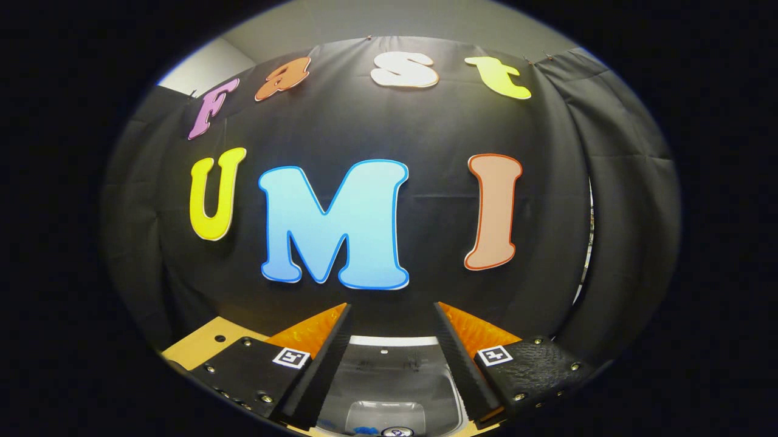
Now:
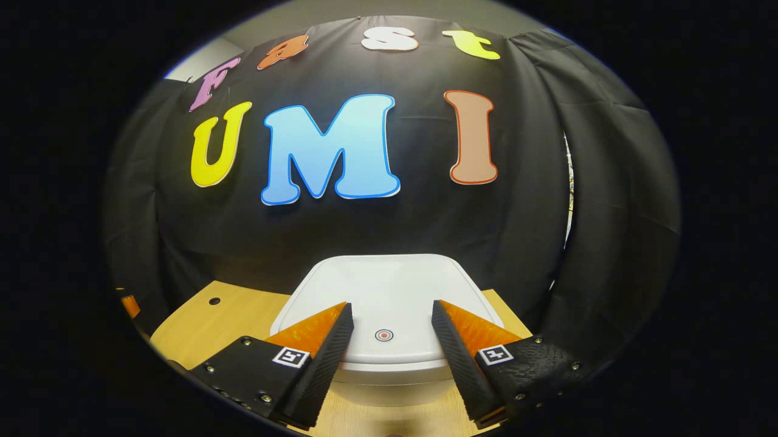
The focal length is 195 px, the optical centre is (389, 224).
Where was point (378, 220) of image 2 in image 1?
[385, 305]
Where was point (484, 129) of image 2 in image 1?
[509, 203]
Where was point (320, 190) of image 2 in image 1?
[322, 276]
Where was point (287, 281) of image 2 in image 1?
hidden
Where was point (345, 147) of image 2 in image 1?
[349, 232]
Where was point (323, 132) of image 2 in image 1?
[324, 210]
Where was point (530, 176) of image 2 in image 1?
[549, 250]
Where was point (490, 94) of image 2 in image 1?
[519, 153]
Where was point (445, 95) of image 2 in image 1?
[470, 162]
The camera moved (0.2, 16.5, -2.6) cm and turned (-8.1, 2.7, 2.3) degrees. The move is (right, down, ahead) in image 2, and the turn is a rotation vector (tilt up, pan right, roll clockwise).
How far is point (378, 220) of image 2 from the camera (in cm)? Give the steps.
Match in image 1: (385, 305)
Lens distortion: too large to triangulate
Depth: about 46.4 cm
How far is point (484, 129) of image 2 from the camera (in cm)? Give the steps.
Match in image 1: (509, 203)
Lens distortion: too large to triangulate
Depth: about 41.6 cm
